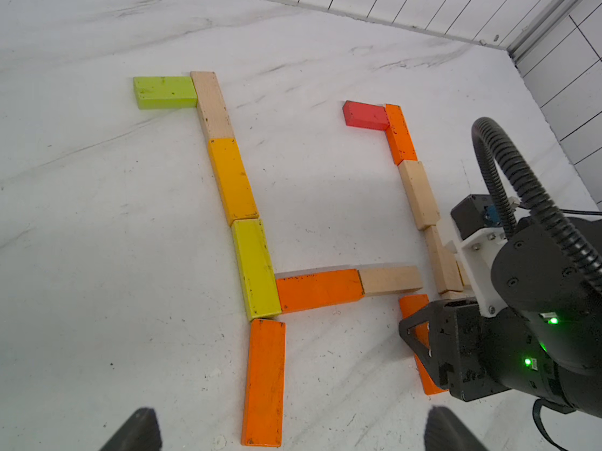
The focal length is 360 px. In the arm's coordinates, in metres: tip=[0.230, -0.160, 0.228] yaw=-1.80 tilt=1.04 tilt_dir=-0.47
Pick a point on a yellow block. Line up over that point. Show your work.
Yellow block: pixel (247, 228)
Spot straight below the gripper: (177, 437)
Offset right in the image ≈ 0.041 m
Offset up in the image ≈ 0.160 m
Image right, in the arm's axes = (cos(yaw), sin(yaw)) = (cos(-1.80), sin(-1.80)) = (-0.227, -0.974)
Image up, in the arm's axes = (-sin(yaw), cos(yaw)) = (0.974, -0.227)
Move = offset right × image right + offset up × image up = 0.041 × (-0.227, -0.974) + 0.160 × (0.974, -0.227) = (0.147, -0.076) m
Goal = tip + move = (0.230, -0.160) + (0.147, -0.076) = (0.377, -0.236) m
Length of the move = √(0.147² + (-0.076)²) = 0.165 m
Lined up before the move (within 0.02 m)? 0.165 ≥ 0.02, so no
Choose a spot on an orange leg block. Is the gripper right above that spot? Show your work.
Orange leg block: pixel (265, 374)
Spot straight below the gripper: (177, 437)
Offset right in the image ≈ 0.062 m
Offset up in the image ≈ 0.040 m
Image right, in the arm's axes = (cos(yaw), sin(yaw)) = (cos(-1.80), sin(-1.80)) = (-0.227, -0.974)
Image up, in the arm's axes = (-sin(yaw), cos(yaw)) = (0.974, -0.227)
Move = offset right × image right + offset up × image up = 0.062 × (-0.227, -0.974) + 0.040 × (0.974, -0.227) = (0.025, -0.069) m
Goal = tip + move = (0.230, -0.160) + (0.025, -0.069) = (0.255, -0.229) m
Length of the move = √(0.025² + (-0.069)²) = 0.073 m
Lined up (within 0.02 m)? 0.073 ≥ 0.02, so no
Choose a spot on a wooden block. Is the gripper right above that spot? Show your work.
Wooden block: pixel (215, 118)
Spot straight below the gripper: (177, 437)
Offset right in the image ≈ -0.002 m
Offset up in the image ≈ 0.276 m
Image right, in the arm's axes = (cos(yaw), sin(yaw)) = (cos(-1.80), sin(-1.80)) = (-0.227, -0.974)
Image up, in the arm's axes = (-sin(yaw), cos(yaw)) = (0.974, -0.227)
Move = offset right × image right + offset up × image up = -0.002 × (-0.227, -0.974) + 0.276 × (0.974, -0.227) = (0.269, -0.061) m
Goal = tip + move = (0.230, -0.160) + (0.269, -0.061) = (0.499, -0.221) m
Length of the move = √(0.269² + (-0.061)²) = 0.276 m
Lined up (within 0.02 m)? 0.276 ≥ 0.02, so no
